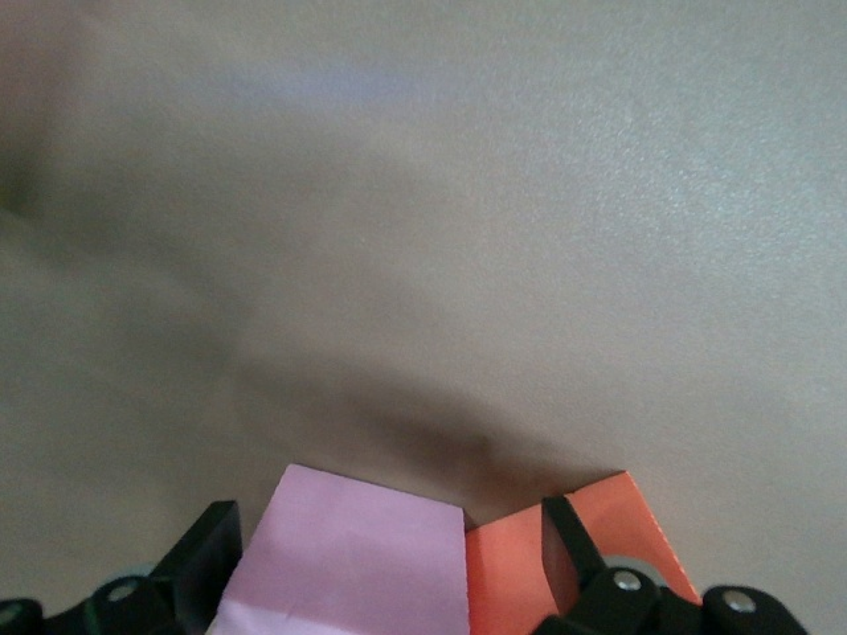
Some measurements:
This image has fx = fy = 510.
Would a robot be mistaken if it reported that the purple block at <348, 556> appears right of the orange block at <510, 595> in the camera image? -> Yes
Moving rightward in the image from the orange block at <510, 595>, is the gripper heading away from or toward the purple block at <348, 556>? -> Away from
